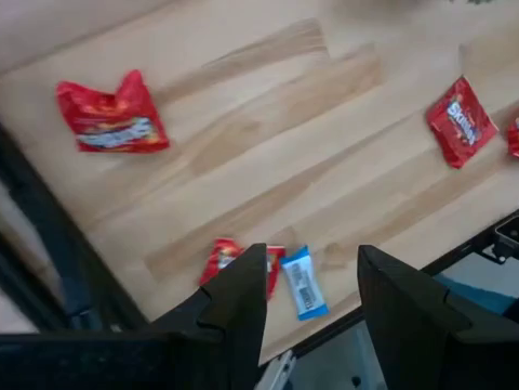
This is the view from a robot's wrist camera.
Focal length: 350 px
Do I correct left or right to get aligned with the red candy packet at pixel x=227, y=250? Left
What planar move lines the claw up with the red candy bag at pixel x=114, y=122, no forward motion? 14.4 cm to the left and 1.7 cm up
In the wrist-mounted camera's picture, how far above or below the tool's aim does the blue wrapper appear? 13.7 cm down
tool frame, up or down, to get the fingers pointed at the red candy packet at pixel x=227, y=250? Down
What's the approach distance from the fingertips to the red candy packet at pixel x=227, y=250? Roughly 21.1 cm
